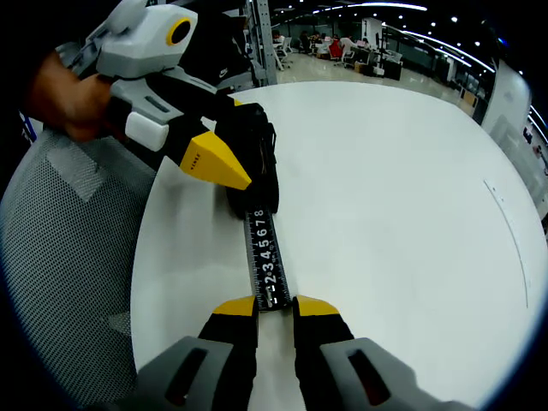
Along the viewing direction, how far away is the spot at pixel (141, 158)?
22.5 centimeters

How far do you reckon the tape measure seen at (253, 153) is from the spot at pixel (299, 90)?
36.0 centimeters

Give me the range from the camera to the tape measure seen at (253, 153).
12.6 centimeters

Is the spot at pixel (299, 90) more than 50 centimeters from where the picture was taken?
no

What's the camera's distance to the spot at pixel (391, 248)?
13.8 centimeters

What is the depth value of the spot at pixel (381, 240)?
14.4 centimeters

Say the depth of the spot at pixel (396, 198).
16.8 centimeters

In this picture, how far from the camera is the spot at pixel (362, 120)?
26.6 centimeters

